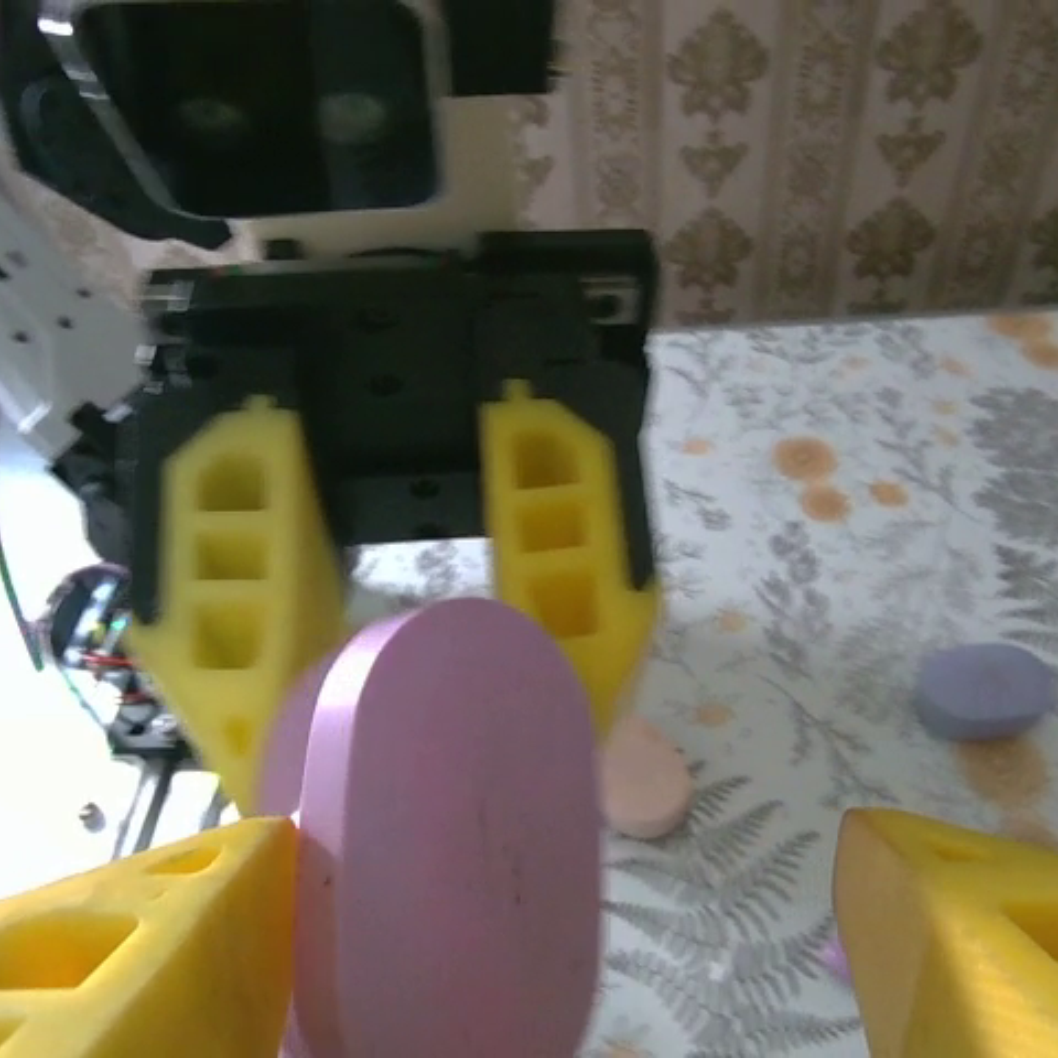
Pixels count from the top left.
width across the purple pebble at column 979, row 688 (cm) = 6
